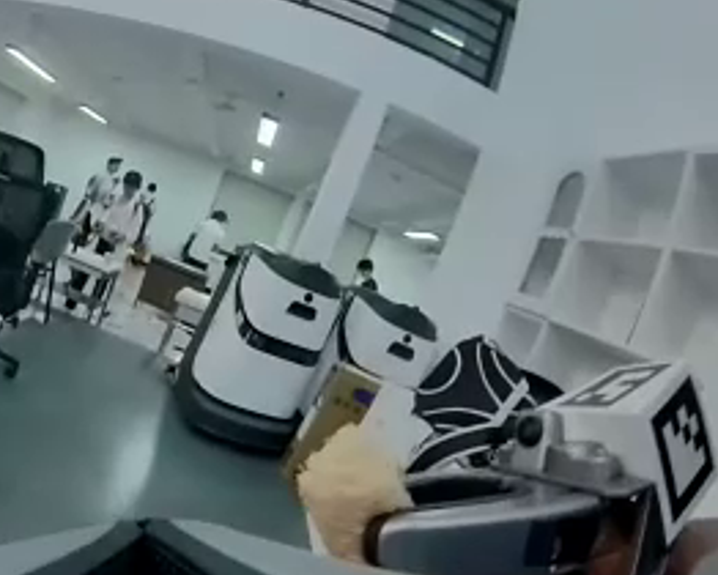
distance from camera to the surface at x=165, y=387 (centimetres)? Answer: About 241 cm.
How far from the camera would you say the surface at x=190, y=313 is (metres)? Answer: About 2.89 m.
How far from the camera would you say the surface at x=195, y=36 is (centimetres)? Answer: About 275 cm.
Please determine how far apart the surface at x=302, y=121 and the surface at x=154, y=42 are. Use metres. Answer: About 1.70 m.
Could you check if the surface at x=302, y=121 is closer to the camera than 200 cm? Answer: No.
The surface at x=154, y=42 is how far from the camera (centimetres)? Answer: About 324 cm.
